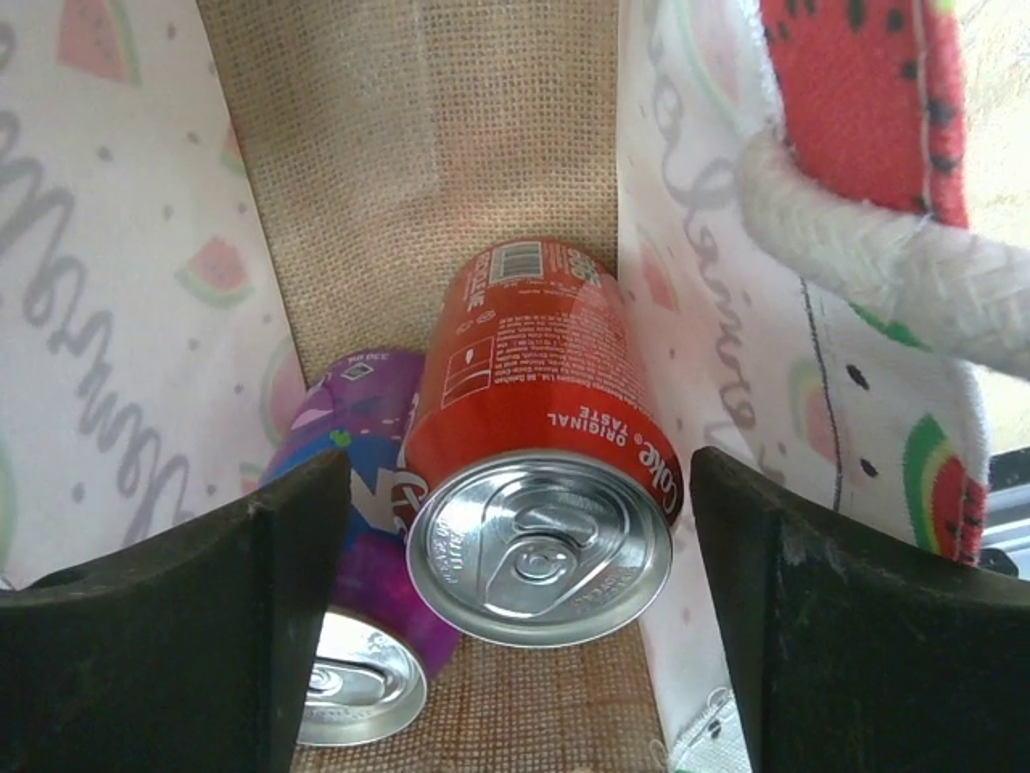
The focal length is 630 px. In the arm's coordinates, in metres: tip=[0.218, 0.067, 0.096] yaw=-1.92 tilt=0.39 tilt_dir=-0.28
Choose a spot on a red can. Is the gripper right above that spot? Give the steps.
Red can: pixel (539, 467)
Going straight down, the gripper lands at: (520, 462)
Error right in the image ≈ 0.005 m
Error up in the image ≈ 0.019 m
Image right, in the arm's axes = (cos(yaw), sin(yaw)) = (cos(-1.92), sin(-1.92)) = (-0.342, -0.940)
Image up, in the arm's axes = (-sin(yaw), cos(yaw)) = (0.940, -0.342)
Move = error right × image right + error up × image up = 0.005 × (-0.342, -0.940) + 0.019 × (0.940, -0.342) = (0.016, -0.011) m
New position = tip + move = (0.218, 0.067) + (0.016, -0.011) = (0.234, 0.056) m
Length of the move = √(0.016² + (-0.011)²) = 0.019 m
Lined up (within 0.02 m)? 0.019 < 0.02, so yes
